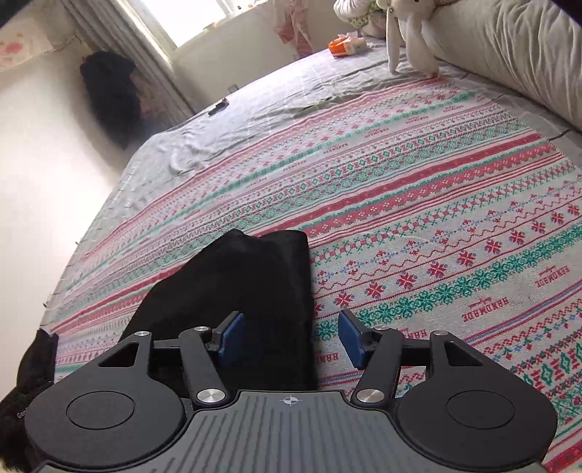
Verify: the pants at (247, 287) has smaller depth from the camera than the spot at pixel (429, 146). yes
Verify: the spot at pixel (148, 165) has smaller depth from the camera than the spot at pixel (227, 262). no
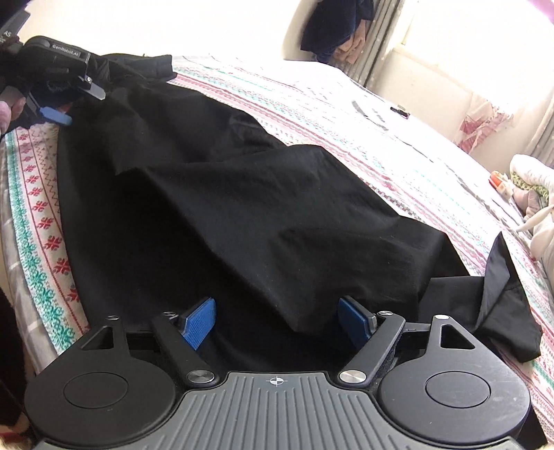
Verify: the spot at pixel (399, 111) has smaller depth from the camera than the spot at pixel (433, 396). no
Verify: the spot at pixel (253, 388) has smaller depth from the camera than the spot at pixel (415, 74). yes
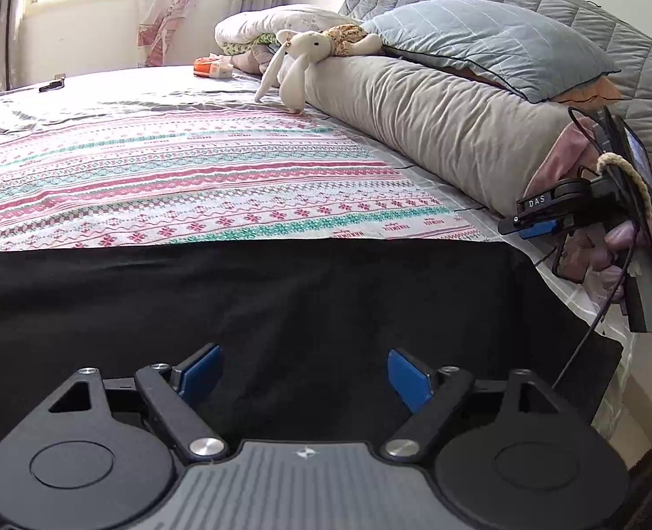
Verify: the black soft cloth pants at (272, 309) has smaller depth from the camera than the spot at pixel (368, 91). yes
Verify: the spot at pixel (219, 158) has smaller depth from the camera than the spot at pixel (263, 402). no
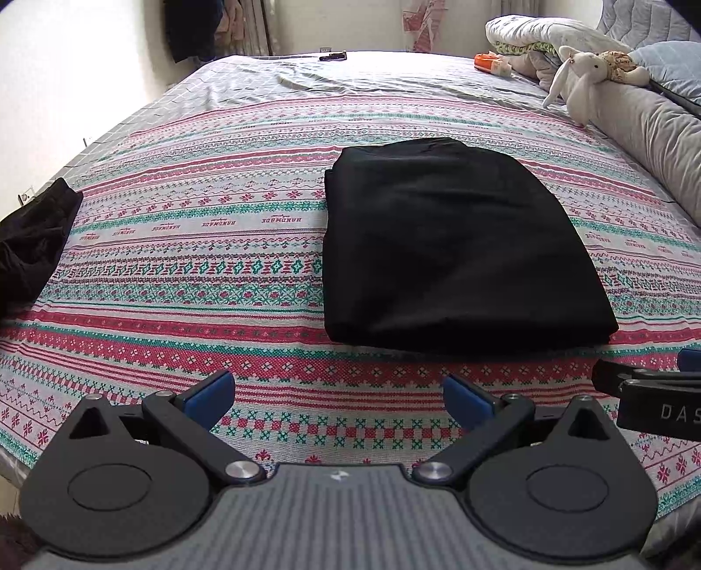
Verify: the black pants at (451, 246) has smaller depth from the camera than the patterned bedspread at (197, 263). yes
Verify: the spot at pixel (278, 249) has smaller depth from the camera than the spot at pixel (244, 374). no
